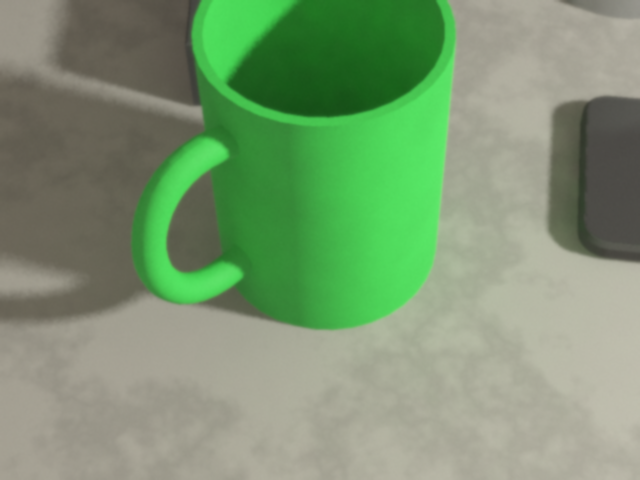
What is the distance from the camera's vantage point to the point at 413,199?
36.2 cm

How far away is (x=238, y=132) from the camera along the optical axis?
0.335 metres

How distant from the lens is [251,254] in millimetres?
381

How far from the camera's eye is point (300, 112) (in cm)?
41.8

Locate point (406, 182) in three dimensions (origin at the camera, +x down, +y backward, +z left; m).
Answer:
(-0.017, -0.352, -0.025)

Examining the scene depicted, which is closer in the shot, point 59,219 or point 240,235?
point 240,235

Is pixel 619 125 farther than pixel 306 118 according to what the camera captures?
Yes

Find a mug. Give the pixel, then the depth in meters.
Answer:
(311,181), 0.339 meters

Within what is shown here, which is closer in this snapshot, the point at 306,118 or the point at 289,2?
the point at 306,118

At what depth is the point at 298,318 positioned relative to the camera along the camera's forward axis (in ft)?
1.300

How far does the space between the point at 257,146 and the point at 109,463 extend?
0.112 metres

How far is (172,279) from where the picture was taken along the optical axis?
35.9cm

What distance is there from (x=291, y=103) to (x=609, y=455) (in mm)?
155

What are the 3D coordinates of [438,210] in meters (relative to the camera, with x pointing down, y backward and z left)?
(-0.010, -0.394, -0.038)

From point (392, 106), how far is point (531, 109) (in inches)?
5.77

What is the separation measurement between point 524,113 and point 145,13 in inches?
6.23

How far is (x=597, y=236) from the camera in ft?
1.346

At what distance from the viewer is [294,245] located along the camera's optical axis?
0.365m
